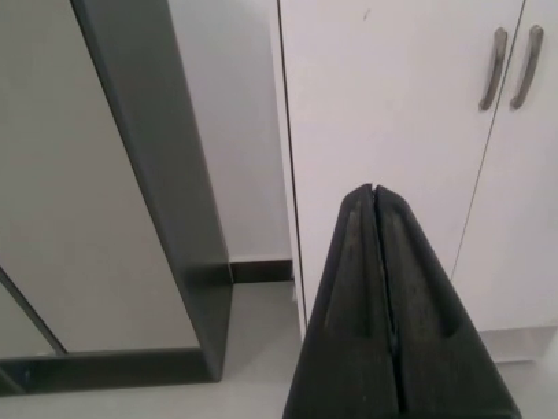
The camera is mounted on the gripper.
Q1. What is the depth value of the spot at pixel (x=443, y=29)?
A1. ~16.9 in

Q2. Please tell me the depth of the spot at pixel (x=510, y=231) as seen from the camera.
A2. ~23.9 in

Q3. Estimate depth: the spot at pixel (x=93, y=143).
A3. ~21.0 in

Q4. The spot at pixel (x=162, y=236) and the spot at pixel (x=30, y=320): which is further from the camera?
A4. the spot at pixel (x=30, y=320)

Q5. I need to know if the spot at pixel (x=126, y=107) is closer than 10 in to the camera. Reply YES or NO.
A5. NO

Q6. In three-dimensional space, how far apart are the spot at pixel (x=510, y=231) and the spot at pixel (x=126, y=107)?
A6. ~20.6 in

